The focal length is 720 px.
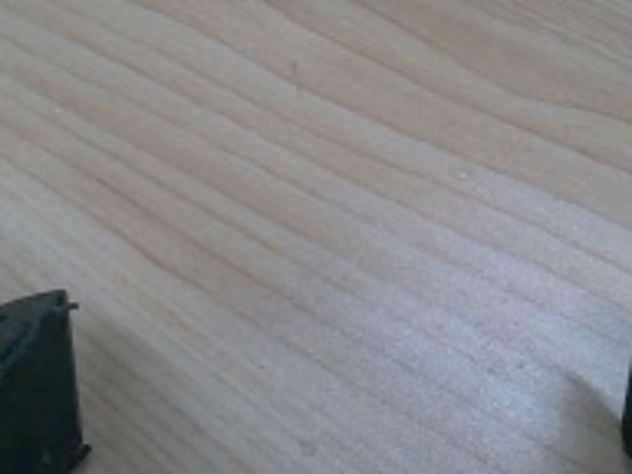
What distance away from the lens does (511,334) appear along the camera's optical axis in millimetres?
111

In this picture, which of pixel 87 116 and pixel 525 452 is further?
pixel 87 116

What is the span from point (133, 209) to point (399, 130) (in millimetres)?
50

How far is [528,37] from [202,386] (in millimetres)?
94

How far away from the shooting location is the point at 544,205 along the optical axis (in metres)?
0.124

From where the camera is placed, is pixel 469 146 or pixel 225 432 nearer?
pixel 225 432

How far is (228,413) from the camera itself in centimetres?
10.3

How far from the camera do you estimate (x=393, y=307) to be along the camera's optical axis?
0.113 metres

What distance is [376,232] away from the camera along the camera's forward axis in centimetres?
12.0

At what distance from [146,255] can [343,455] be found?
0.046 meters

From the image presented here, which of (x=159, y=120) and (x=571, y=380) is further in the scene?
(x=159, y=120)

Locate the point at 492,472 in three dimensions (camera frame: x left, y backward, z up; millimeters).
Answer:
(-25, -100, -33)

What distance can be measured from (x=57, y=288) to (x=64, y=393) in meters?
0.035

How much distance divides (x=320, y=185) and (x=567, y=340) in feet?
0.156

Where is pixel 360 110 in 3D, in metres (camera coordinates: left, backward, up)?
(-0.008, -0.135, 0.023)

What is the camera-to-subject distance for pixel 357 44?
0.471 ft

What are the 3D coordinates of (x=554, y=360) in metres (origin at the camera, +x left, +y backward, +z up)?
(-0.036, -0.109, -0.019)

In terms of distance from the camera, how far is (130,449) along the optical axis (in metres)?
0.100

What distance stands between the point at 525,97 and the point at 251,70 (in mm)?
52

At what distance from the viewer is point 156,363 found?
0.350 feet

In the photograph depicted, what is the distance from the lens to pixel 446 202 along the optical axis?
124 mm
